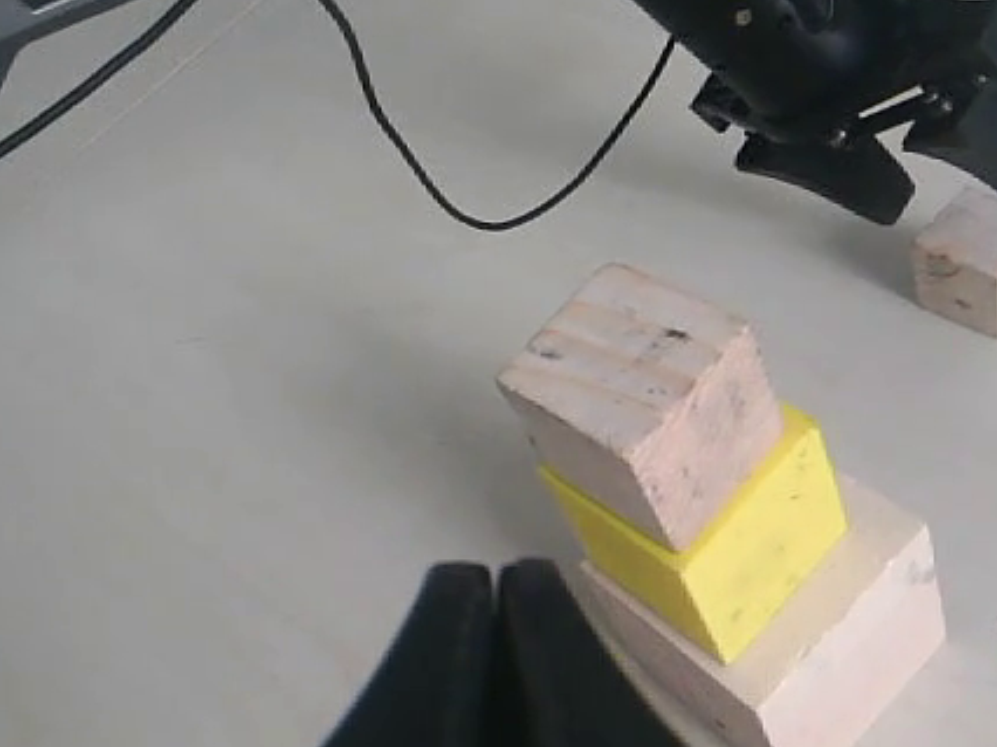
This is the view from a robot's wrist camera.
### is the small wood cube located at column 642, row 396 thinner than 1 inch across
No.

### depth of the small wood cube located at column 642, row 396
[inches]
Roughly 11.6 inches.

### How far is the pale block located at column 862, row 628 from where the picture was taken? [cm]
Roughly 36.4 centimeters.

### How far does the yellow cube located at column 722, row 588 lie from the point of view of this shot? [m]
Roughly 0.332 meters.

